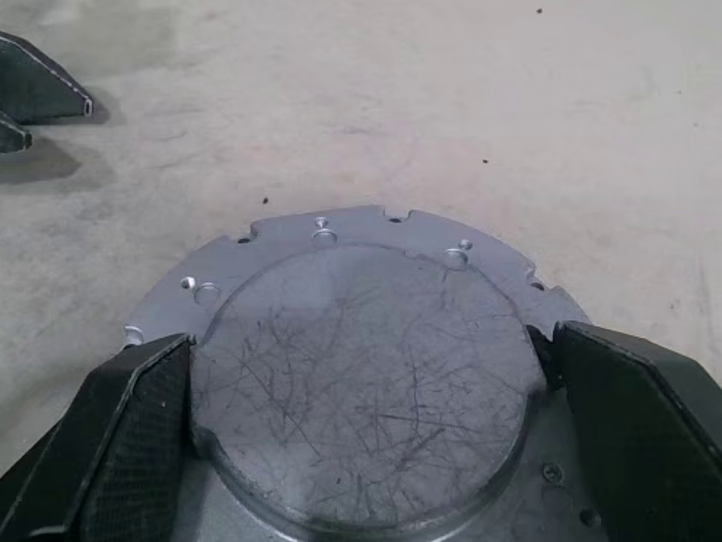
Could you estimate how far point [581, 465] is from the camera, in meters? 0.091 meters
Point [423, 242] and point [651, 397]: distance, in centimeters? 5.9 centimeters
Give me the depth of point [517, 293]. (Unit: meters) 0.115 meters
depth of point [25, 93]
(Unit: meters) 0.190 meters
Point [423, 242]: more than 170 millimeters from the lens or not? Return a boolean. false
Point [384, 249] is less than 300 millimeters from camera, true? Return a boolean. true
